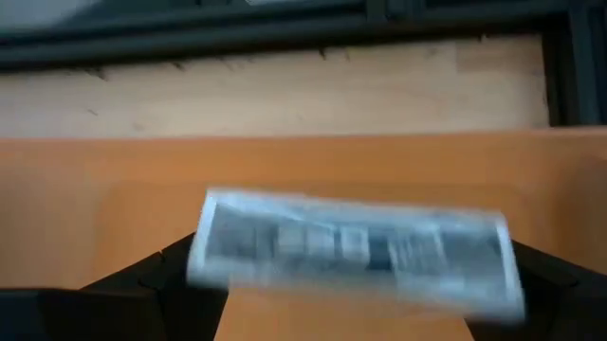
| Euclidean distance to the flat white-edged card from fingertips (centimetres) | 3.5 |
